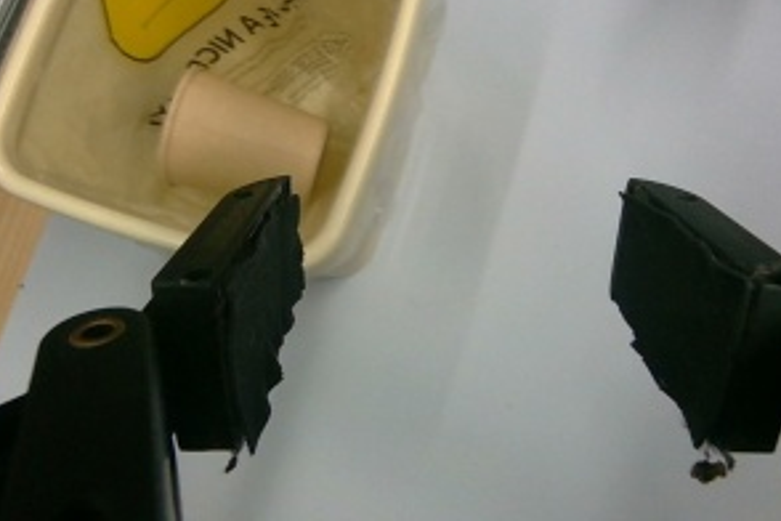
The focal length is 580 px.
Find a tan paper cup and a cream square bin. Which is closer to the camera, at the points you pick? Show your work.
Tan paper cup: at (240, 139), depth: about 31.4 cm
Cream square bin: at (320, 33), depth: about 34.6 cm
Depths: 31.4 < 34.6
Closer: tan paper cup
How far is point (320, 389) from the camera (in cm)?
35.4
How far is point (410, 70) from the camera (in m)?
0.241
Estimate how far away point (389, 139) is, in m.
0.239
